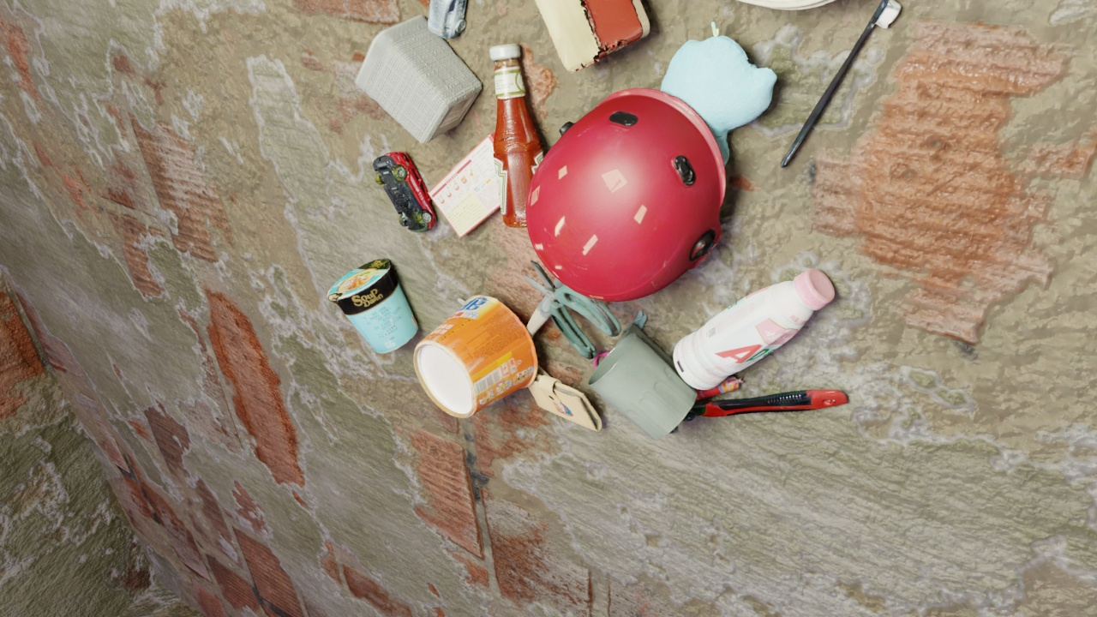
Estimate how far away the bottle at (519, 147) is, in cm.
91.4
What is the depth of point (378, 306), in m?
1.167
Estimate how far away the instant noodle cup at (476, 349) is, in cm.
108.2
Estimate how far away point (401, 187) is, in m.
1.066
